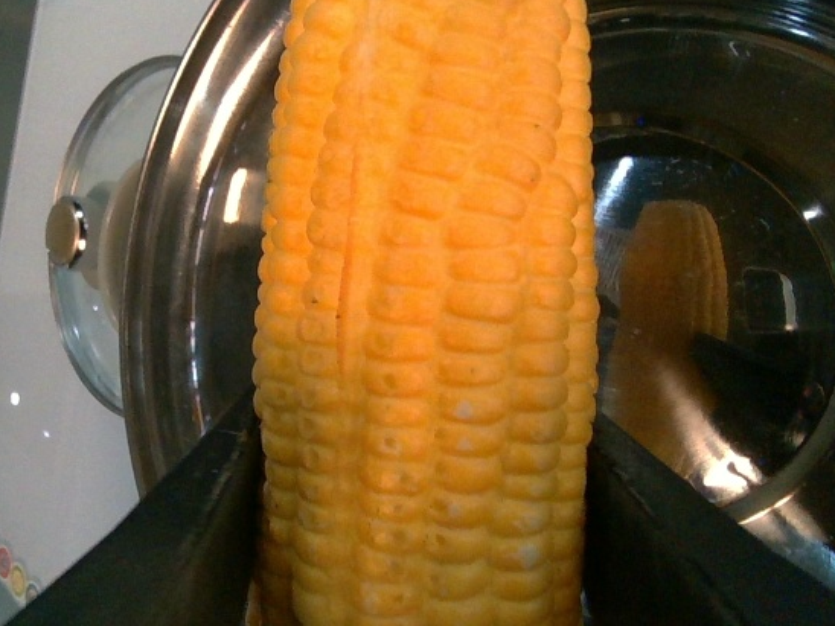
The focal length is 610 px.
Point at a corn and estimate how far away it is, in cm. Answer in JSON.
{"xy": [428, 274], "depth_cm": 7.1}
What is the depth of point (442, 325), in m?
0.071
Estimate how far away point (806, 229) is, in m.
0.168
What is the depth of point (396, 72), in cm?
7.4
